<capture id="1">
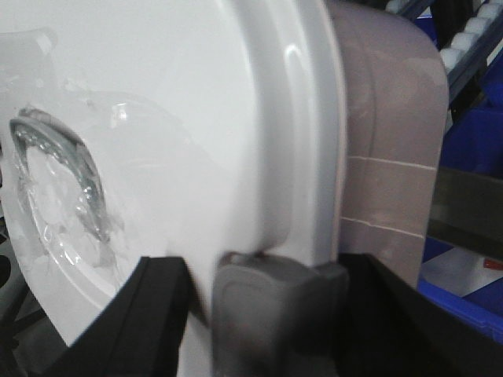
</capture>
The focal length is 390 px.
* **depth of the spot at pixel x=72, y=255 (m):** 0.183
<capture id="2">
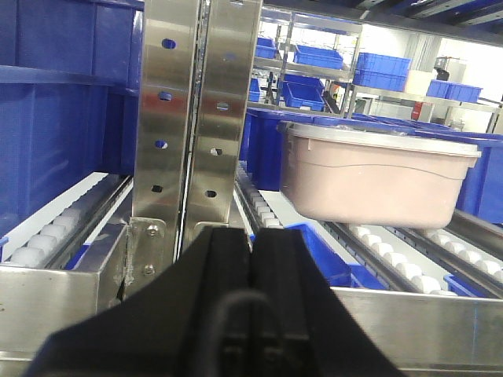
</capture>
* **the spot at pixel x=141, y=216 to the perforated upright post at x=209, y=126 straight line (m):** 0.118
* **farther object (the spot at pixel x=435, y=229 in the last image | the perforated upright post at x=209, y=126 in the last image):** spot at pixel x=435, y=229 in the last image
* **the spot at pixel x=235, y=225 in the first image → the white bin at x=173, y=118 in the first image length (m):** 0.032
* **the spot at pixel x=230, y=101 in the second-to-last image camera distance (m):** 0.086
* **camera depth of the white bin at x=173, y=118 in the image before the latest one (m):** 0.101
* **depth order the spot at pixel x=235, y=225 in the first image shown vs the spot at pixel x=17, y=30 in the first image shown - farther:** spot at pixel x=17, y=30 in the first image shown
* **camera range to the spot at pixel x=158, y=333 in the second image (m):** 0.063
